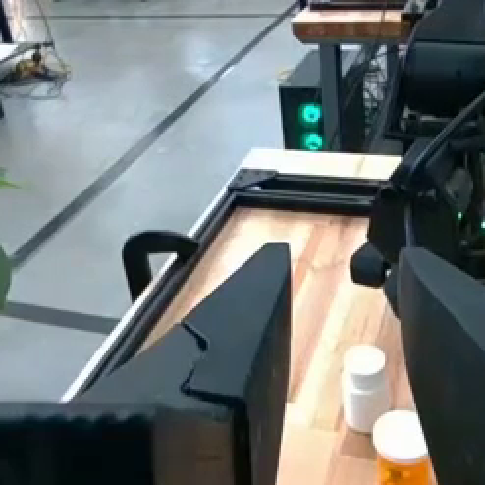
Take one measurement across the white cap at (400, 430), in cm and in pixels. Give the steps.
Real span: about 3.9 cm
Endpoints: (400, 411), (400, 462)
Span in the image = 462 - 411 = 51 px
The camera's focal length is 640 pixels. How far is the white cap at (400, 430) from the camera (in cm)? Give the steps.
Distance from the camera = focal length * real span / span in the image = 640 * 3.9 / 51 = 48.9 cm
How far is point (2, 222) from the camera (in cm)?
272.1
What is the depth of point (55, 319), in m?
2.113
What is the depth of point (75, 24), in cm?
560.7
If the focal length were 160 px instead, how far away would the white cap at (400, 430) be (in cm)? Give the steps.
Distance from the camera = focal length * real span / span in the image = 160 * 3.9 / 51 = 12.2 cm
